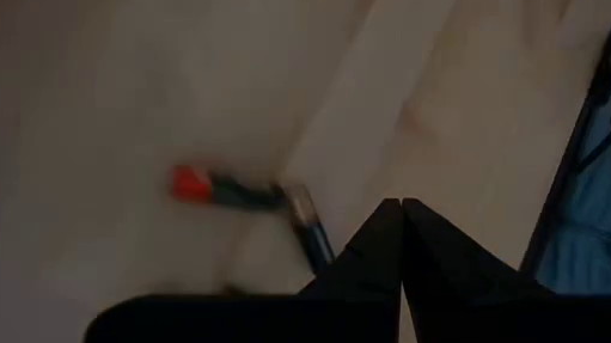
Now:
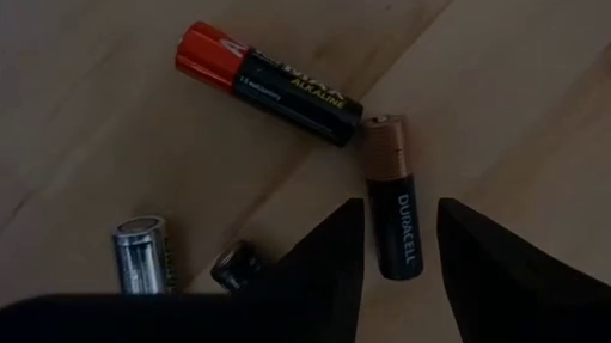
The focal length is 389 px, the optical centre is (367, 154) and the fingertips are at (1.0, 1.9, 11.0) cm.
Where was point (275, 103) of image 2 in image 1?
[236, 198]
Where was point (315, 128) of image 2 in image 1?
[258, 207]
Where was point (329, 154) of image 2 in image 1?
[268, 216]
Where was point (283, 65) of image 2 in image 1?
[235, 181]
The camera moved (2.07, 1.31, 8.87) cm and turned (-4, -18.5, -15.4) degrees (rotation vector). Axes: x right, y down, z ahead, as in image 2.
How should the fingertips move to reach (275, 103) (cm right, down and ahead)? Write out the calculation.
In image 1: (236, 198)
Lens distortion: small
Without the rotation = (236, 198) rotated by (4, 18.5, 15.4) degrees = (362, 151)
Shift in x = 362 - 275 = 87 px
Pixels from centre = 362 - 367 = -5 px
Depth = (focal length × move right - pixels from centre × move ahead) / shift = (389 × 2.07 - (-5) × 8.87) / 87 = (805.23 - (-44.35)) / 87 = 849.58 / 87 = 9.8 cm
Right of the camera = (x - centre x) × depth / focal length = (275 - 367) × 9.8 / 389 = -2.3 cm
Down from the camera = (y - centre y) × depth / focal length = (103 - 154) × 9.8 / 389 = -1.3 cm
From the fingertips = (right, down, depth) - fingertips = (-2.3, -1.3, 9.8) - (1.0, 1.9, 11.0) = (-3.3, -3.2, -1.2) cm
Between the fingers? no
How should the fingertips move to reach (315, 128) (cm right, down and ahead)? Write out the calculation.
In image 1: (258, 207)
Lens distortion: small
Without the rotation = (258, 207) rotated by (4, 18.5, 15.4) degrees = (379, 165)
Shift in x = 379 - 315 = 64 px
Pixels from centre = 379 - 367 = 12 px
Depth = (focal length × move right - pixels from centre × move ahead) / shift = (389 × 2.07 - 12 × 8.87) / 64 = (805.23 - 106.44) / 64 = 698.79 / 64 = 10.9 cm
Right of the camera = (x - centre x) × depth / focal length = (315 - 367) × 10.9 / 389 = -1.5 cm
Down from the camera = (y - centre y) × depth / focal length = (128 - 154) × 10.9 / 389 = -0.7 cm
From the fingertips = (right, down, depth) - fingertips = (-1.5, -0.7, 10.9) - (1.0, 1.9, 11.0) = (-2.5, -2.6, -0.1) cm
Between the fingers? no
